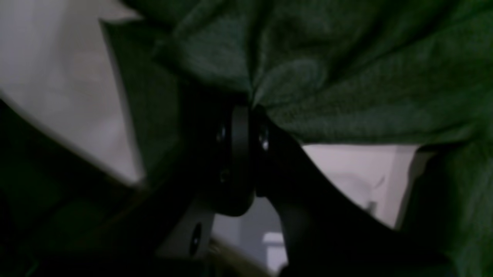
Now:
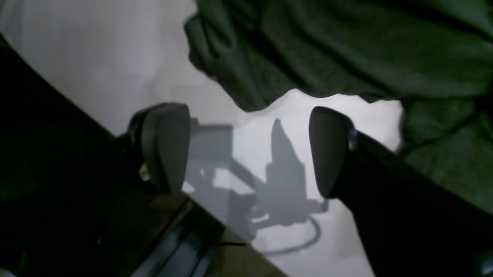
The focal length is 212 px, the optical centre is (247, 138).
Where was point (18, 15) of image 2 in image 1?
out of view
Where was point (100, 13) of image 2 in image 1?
out of view
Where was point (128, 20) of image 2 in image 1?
out of view
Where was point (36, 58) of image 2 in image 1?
out of view
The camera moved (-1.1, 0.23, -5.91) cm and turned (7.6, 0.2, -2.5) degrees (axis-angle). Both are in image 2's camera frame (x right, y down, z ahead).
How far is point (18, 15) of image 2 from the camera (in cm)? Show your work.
In image 1: out of view, so can't triangulate
Estimated depth ≈ 18.6 cm
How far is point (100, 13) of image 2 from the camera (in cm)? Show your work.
In image 1: out of view, so can't triangulate
Estimated depth ≈ 18.0 cm
